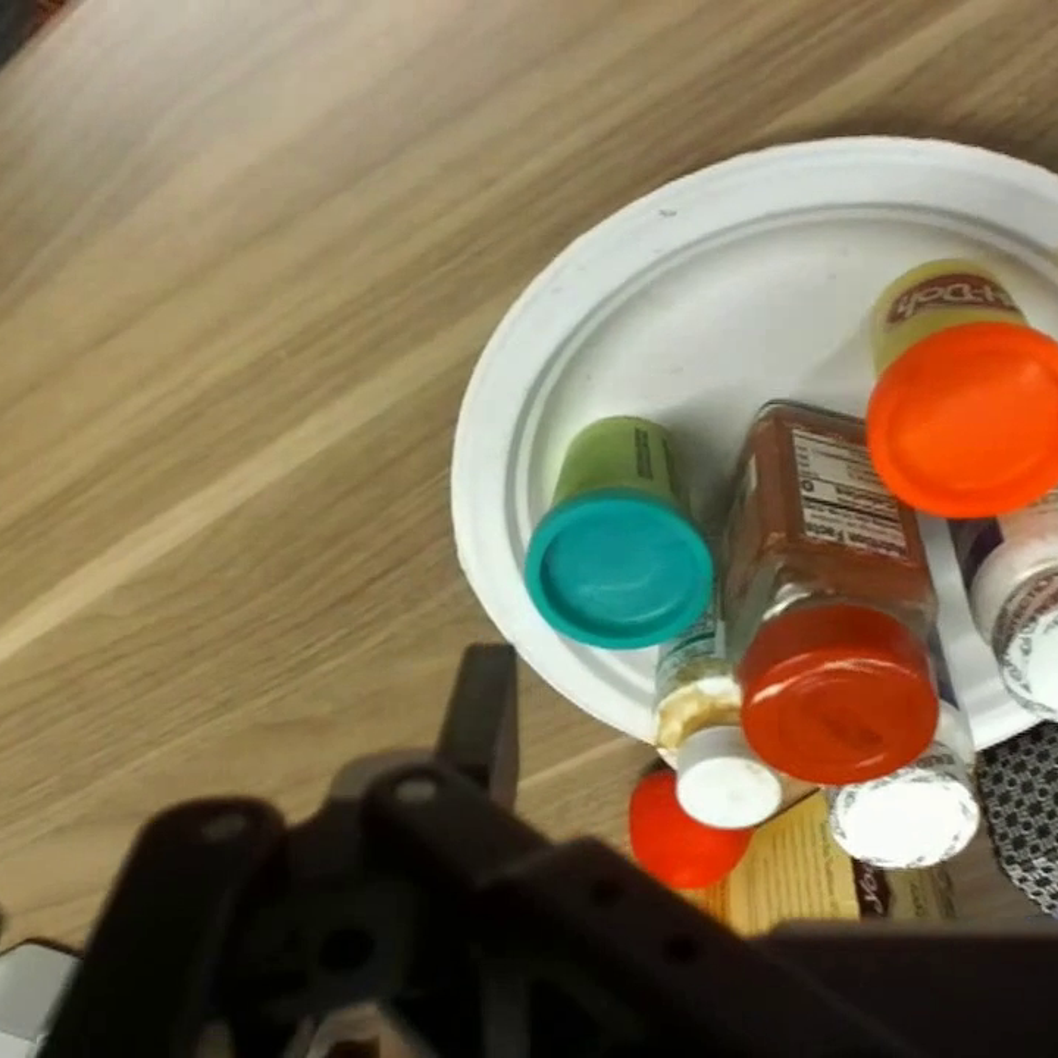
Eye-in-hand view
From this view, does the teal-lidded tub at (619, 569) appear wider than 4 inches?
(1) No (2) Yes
1
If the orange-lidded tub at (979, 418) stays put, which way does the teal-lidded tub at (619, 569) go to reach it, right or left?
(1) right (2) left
1
